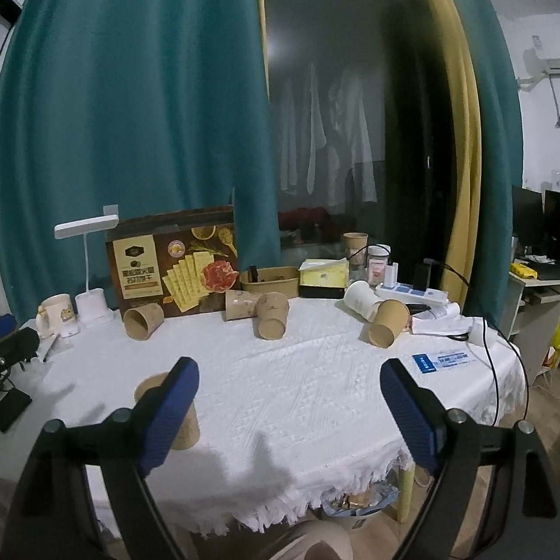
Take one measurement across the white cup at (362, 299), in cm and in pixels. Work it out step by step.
Physical size ≈ 6.2 cm
Opposite edges: (355, 311), (371, 288)
Size in pixels = sqrt((371 - 355)^2 + (311 - 288)^2) = 28 px
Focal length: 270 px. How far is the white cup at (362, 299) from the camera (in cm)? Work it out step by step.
Depth = focal length * physical size / size in pixels = 270 * 6.2 / 28 = 59.8 cm
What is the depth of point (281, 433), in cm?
31.0
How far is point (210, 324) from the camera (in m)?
0.602
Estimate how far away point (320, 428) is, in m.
0.315
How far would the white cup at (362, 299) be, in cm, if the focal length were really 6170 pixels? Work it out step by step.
Depth = focal length * physical size / size in pixels = 6170 * 6.2 / 28 = 1366.2 cm
